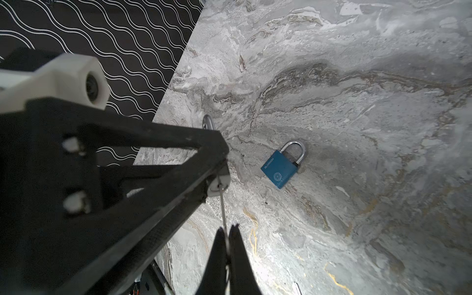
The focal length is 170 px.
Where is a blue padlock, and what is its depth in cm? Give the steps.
Location: (281, 169)
Edges: (274, 151), (296, 171)
Apparent size = sqrt((296 - 274)^2 + (171 - 151)^2) = 30 px
True size ≈ 3.7 cm
Depth = focal length * true size / apparent size = 170 * 3.7 / 30 = 21.0 cm
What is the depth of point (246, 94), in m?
0.314
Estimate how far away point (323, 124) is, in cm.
21.4
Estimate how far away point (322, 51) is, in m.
0.247
